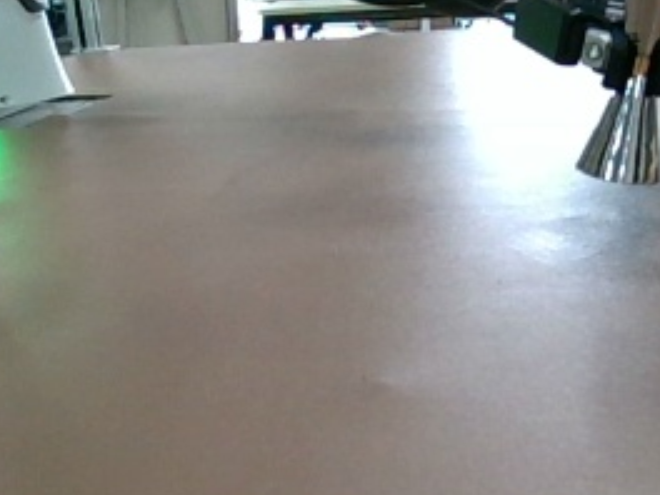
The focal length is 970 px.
camera-to-spot at (13, 88) distance (mm): 987
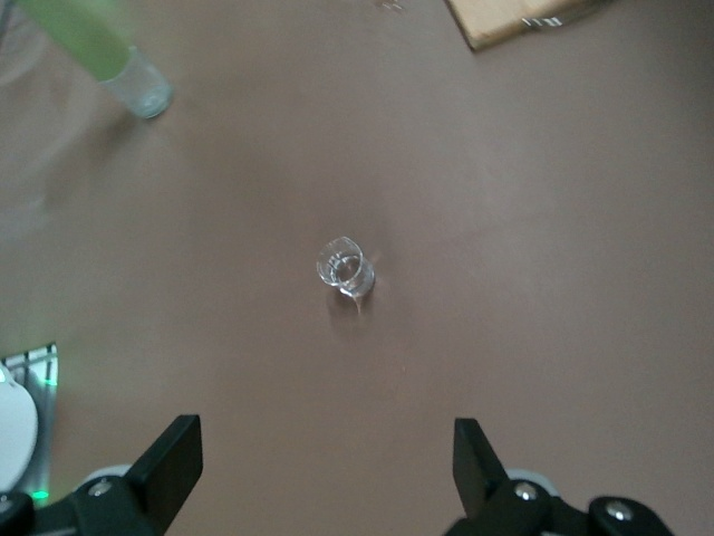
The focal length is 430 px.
camera-to-spot at (591, 118) distance (mm): 463
